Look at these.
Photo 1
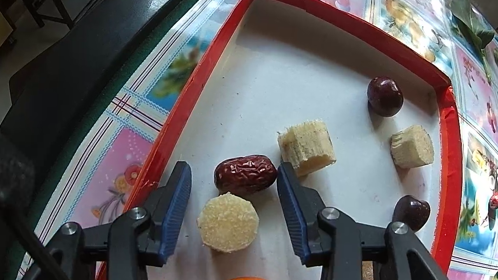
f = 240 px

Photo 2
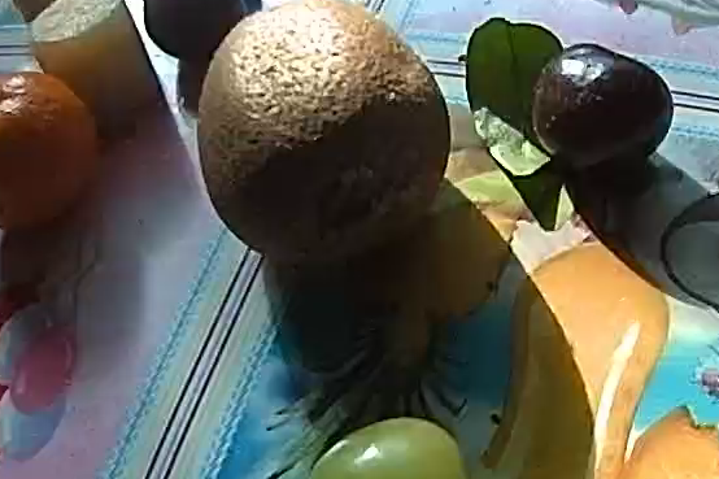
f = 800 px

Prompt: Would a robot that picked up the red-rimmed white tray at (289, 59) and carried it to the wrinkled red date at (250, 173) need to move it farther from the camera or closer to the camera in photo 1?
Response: closer

